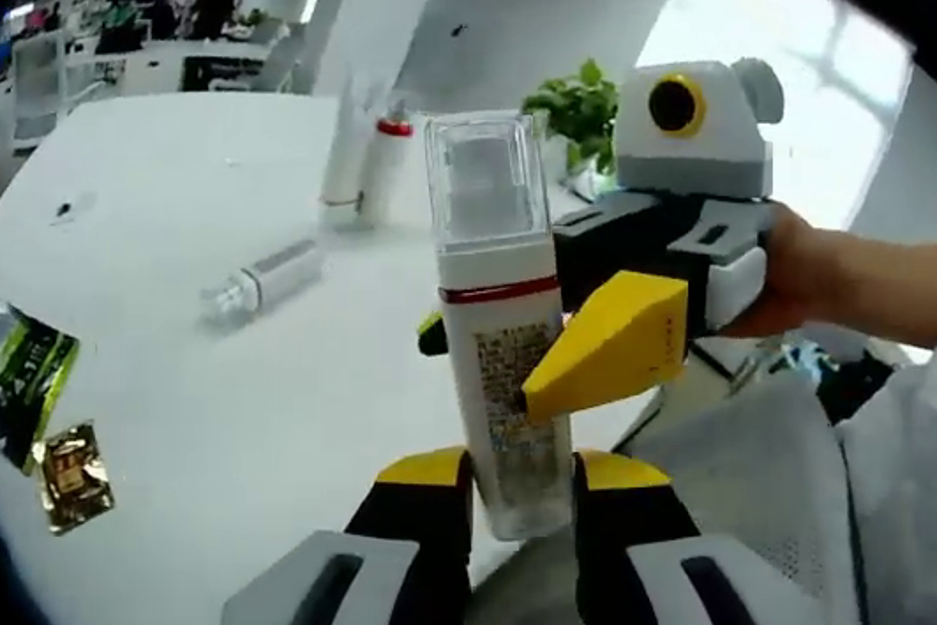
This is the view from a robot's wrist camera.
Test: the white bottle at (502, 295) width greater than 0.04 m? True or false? false
